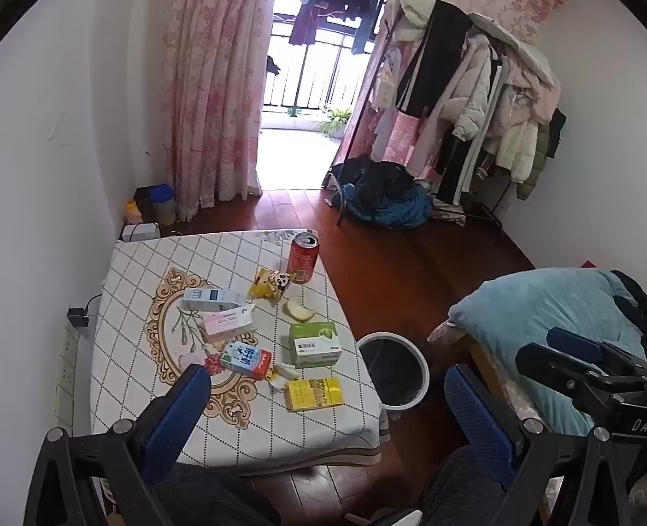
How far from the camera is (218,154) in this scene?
132.1 centimetres

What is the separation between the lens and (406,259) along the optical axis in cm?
149.5

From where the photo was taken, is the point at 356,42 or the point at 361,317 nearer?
the point at 361,317

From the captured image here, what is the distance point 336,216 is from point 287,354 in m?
1.22

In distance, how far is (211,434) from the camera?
38.3 cm

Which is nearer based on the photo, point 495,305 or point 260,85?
point 495,305

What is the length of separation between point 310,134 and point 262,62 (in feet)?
5.01

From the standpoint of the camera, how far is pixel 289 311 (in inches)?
22.97

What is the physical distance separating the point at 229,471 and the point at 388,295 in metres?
1.05

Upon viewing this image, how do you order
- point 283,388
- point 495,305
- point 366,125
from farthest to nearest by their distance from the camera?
point 366,125 > point 495,305 > point 283,388

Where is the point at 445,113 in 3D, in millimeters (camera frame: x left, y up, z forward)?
(-610, 766, 1206)

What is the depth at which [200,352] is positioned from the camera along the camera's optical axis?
48.3 centimetres

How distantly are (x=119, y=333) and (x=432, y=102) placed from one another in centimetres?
158.3

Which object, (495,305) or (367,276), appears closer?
(495,305)

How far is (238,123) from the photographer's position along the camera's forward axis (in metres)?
1.26

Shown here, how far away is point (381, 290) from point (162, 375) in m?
1.04

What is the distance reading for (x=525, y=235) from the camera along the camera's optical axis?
5.962ft

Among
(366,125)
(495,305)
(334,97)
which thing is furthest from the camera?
(334,97)

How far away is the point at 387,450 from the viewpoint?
30.87 inches

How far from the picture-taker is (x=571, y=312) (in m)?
0.67

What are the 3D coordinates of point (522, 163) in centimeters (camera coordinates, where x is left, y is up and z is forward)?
(-115.6, 60.3, 129.7)

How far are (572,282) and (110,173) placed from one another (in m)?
1.91

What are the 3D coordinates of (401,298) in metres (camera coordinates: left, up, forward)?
(-0.362, -0.161, 1.289)
